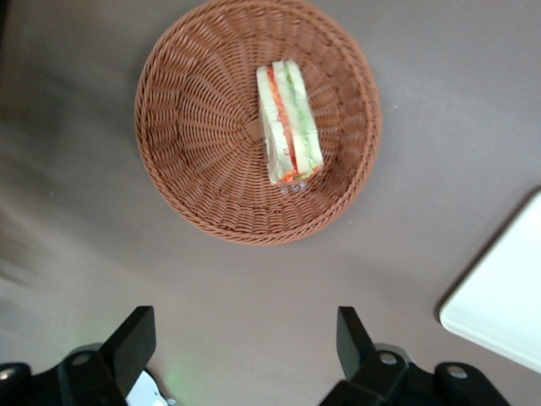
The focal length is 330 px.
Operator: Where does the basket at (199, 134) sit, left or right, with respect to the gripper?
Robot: My answer: left.
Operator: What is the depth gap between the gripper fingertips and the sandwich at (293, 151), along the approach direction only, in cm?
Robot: The sandwich at (293, 151) is 18.6 cm ahead.
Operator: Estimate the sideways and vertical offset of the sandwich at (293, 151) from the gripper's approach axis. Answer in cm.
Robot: It's 3.4 cm to the right and 7.9 cm up.
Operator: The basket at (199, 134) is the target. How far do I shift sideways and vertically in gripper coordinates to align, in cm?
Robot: To center the basket at (199, 134) on the tool axis, the gripper moves 8.3 cm to the left and 10.2 cm up.
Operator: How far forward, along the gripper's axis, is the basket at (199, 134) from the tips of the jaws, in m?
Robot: The basket at (199, 134) is 0.294 m ahead.
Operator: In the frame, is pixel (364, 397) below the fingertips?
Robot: Yes.
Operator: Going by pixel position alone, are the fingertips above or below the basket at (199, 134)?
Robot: The fingertips appear below the basket at (199, 134) in the frame.
